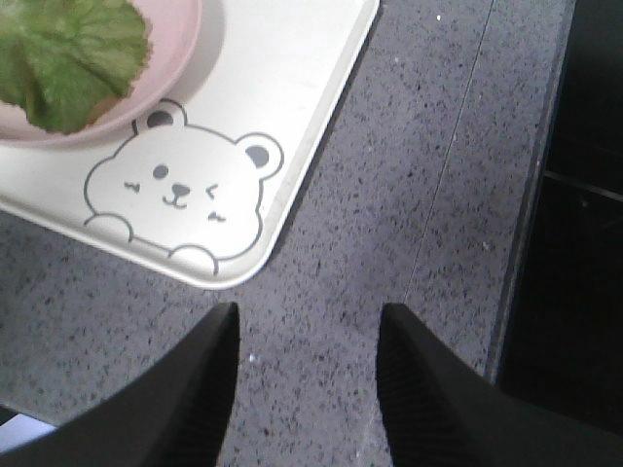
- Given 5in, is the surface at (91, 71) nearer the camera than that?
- no
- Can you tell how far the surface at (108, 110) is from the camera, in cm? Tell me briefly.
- The surface at (108, 110) has a depth from the camera of 30.8cm.
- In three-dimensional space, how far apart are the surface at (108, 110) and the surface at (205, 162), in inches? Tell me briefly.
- A string stretched from the surface at (108, 110) to the surface at (205, 162) would measure 2.8in.
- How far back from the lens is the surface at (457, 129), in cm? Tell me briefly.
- The surface at (457, 129) appears at a camera distance of 32.3cm.
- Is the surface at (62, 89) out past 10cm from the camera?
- yes
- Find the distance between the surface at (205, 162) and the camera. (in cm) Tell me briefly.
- Measured from the camera, the surface at (205, 162) is 30.5cm away.
